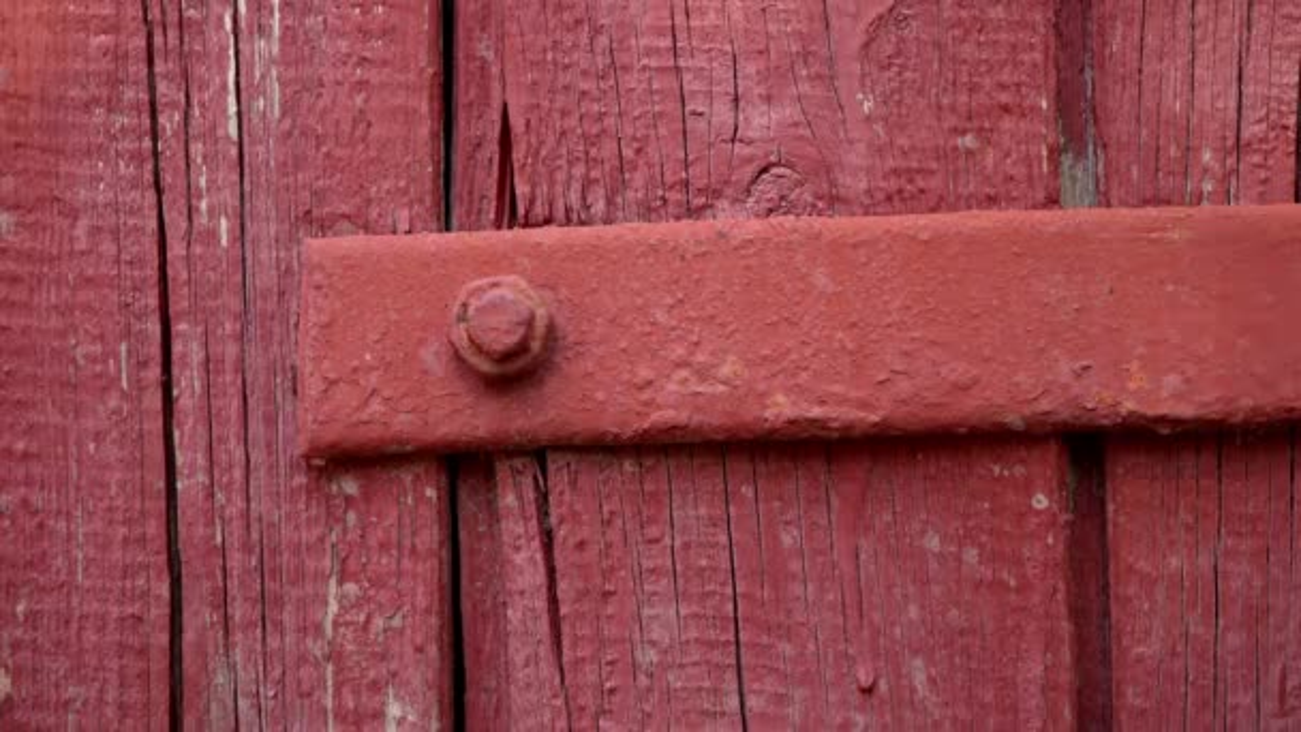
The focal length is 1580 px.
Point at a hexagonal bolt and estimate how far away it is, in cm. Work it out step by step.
Location: (499, 326)
Edges: (480, 281), (521, 373)
Apparent size = √((521 − 480)² + (373 − 281)²) = 101 px
Actual size ≈ 2.3 cm
Depth = focal length × actual size ÷ apparent size = 1580 × 2.3 ÷ 101 = 36.0 cm
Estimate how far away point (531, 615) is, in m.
0.386
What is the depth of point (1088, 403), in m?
0.369
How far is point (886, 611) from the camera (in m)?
0.385
